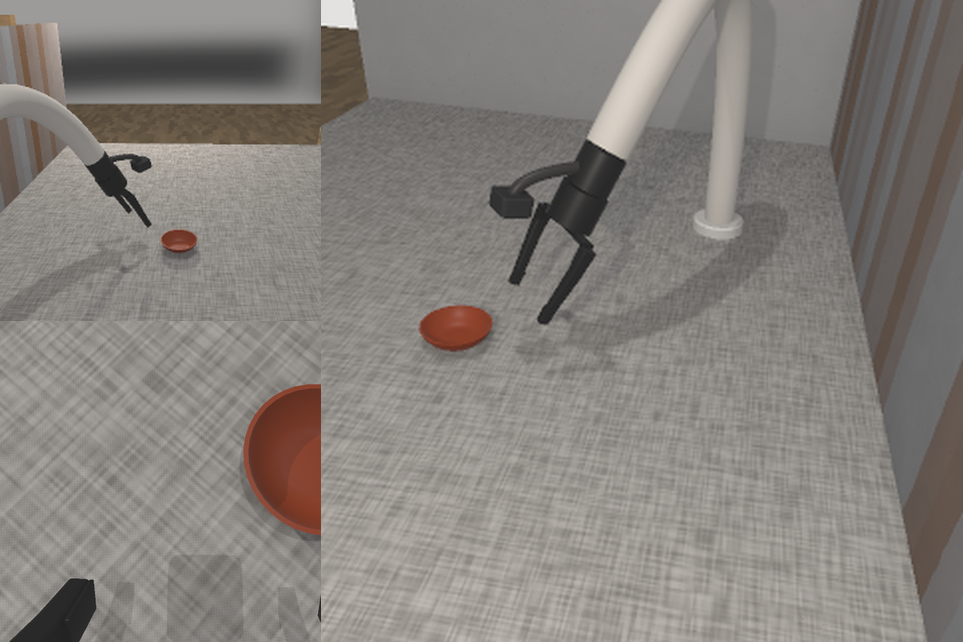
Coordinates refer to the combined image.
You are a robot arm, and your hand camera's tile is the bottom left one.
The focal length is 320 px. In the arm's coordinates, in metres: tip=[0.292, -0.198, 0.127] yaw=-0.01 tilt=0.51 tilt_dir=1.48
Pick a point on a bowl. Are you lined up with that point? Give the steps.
Bowl: at (320, 459)
Spot straight below the gripper: (202, 577)
Offset right in the image ~ 0.076 m
Offset up in the image ~ 0.078 m
Image right, in the arm's axes = (cos(yaw), sin(yaw)) = (cos(-0.01), sin(-0.01)) = (1.000, -0.010)
Image up, in the arm's axes = (-sin(yaw), cos(yaw)) = (0.010, 1.000)
Move = offset right * image right + offset up * image up = 0.076 * (1.000, -0.010) + 0.078 * (0.010, 1.000) = (0.077, 0.077) m
Target = tip + move = (0.292, -0.198) + (0.077, 0.077) = (0.369, -0.121) m
Length of the move = sqrt(0.077**2 + 0.077**2) = 0.109 m
Lined up (within 0.02 m)? 0.109 >= 0.02, so no
